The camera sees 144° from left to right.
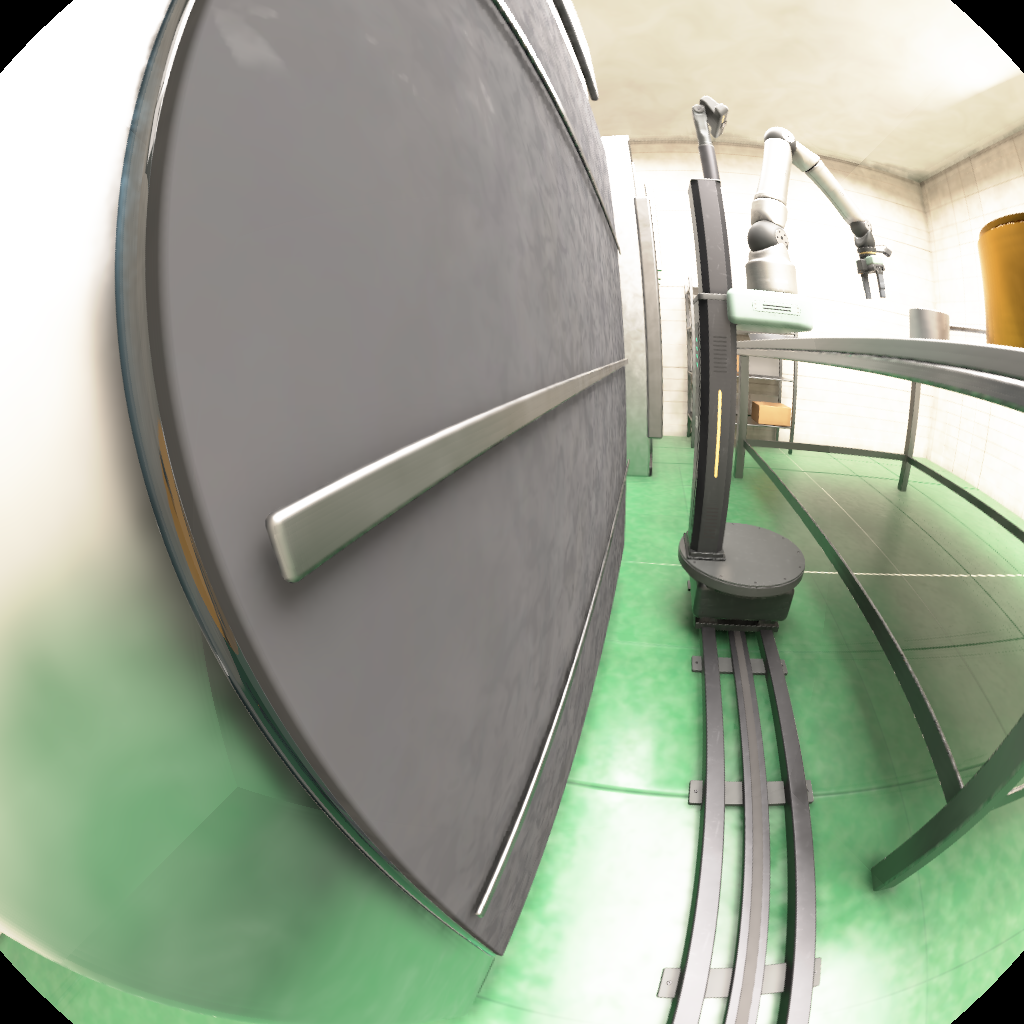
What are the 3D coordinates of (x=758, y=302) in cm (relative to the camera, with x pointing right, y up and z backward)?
(58.8, 50.0, -75.6)

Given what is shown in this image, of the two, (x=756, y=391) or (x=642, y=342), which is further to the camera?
(x=756, y=391)

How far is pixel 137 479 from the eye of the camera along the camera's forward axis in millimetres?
70

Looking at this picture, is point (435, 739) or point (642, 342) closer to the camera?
point (435, 739)

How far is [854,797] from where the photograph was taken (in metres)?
0.50

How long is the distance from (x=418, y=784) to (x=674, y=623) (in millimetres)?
1221

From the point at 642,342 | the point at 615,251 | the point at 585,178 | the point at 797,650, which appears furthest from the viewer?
the point at 642,342

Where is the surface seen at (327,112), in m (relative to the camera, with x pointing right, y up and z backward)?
(-0.051, 0.110, -0.064)

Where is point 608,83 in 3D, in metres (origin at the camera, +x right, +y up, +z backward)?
(0.702, 3.115, -1.704)

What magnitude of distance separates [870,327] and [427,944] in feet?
15.39

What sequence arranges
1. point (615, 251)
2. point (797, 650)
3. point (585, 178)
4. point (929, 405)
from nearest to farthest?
point (585, 178) < point (615, 251) < point (797, 650) < point (929, 405)

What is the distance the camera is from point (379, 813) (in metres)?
0.11

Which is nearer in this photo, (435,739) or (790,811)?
(435,739)

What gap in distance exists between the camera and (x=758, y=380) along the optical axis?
3.17 metres

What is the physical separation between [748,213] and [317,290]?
426.0 cm

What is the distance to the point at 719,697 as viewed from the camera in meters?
0.84

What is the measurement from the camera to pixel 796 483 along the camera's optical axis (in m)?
2.25

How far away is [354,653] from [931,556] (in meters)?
2.38

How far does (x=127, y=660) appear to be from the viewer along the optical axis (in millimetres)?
64

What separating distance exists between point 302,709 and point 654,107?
3.98 metres

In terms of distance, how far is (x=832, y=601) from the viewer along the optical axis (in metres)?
1.13

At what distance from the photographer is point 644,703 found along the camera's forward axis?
91.6 centimetres

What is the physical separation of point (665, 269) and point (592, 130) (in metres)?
3.10
